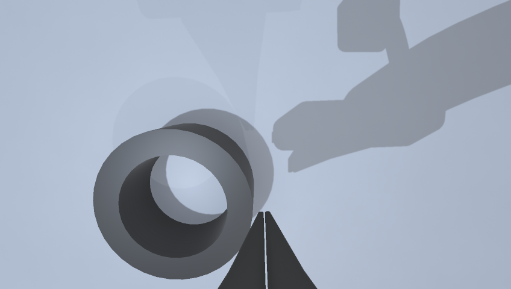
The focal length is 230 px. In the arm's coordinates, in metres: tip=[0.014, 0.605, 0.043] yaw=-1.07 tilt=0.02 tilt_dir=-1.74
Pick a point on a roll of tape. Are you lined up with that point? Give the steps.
Roll of tape: pixel (153, 229)
Spot straight below the gripper: (262, 182)
Gap right in the image ≈ -0.089 m
Gap up in the image ≈ -0.027 m
Image right, in the arm's axes = (cos(yaw), sin(yaw)) = (cos(-1.07), sin(-1.07)) = (0.480, -0.877)
Image up, in the arm's axes = (-sin(yaw), cos(yaw)) = (0.877, 0.480)
Move = gap right * image right + gap up * image up = -0.089 * (0.480, -0.877) + (-0.027) * (0.877, 0.480) = (-0.066, 0.065) m
Target = tip + move = (0.014, 0.605) + (-0.066, 0.065) = (-0.052, 0.670) m
Length of the move = sqrt((-0.066)^2 + 0.065^2) = 0.093 m
Lined up (within 0.02 m)? 0.093 >= 0.02, so no
